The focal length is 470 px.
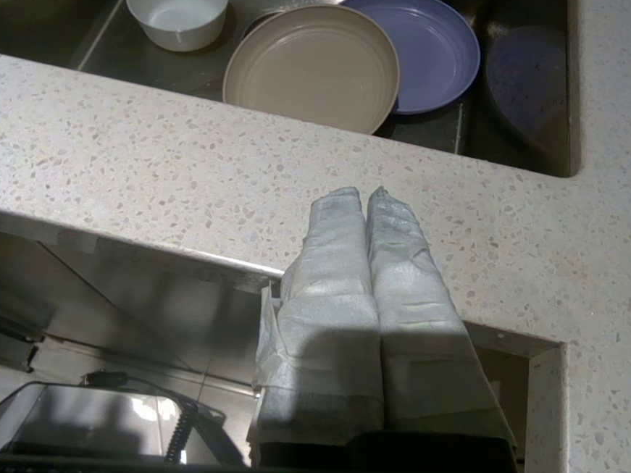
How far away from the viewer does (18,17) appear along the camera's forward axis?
0.485 metres

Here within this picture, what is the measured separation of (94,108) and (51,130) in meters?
0.028

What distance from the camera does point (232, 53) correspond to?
0.602 metres

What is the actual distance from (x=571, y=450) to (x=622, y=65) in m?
0.265

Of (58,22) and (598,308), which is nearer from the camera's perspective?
(598,308)

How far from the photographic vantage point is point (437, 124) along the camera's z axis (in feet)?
1.856

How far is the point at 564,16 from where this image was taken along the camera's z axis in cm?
35.9

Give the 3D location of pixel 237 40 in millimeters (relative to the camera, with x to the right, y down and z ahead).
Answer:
(-102, -256, 611)

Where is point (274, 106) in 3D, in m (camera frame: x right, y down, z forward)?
(-0.047, -0.151, 0.542)

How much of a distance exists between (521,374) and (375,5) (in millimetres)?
526

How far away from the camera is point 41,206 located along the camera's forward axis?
0.836 ft

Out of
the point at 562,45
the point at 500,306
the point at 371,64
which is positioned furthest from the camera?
the point at 371,64

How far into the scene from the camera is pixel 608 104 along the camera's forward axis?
0.313 metres

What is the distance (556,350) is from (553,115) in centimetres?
18.5

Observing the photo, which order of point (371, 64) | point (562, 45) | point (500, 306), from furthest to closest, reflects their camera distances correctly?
point (371, 64)
point (562, 45)
point (500, 306)

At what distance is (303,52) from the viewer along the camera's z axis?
0.556 meters

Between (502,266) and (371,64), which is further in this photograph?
(371,64)

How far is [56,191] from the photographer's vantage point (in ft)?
0.849

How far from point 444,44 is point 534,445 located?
19.87 inches

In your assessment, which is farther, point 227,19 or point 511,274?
point 227,19

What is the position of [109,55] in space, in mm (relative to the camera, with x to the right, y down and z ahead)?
(-259, -228, 585)

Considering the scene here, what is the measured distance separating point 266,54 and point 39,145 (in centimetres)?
35.1

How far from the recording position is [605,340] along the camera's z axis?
24.6 centimetres
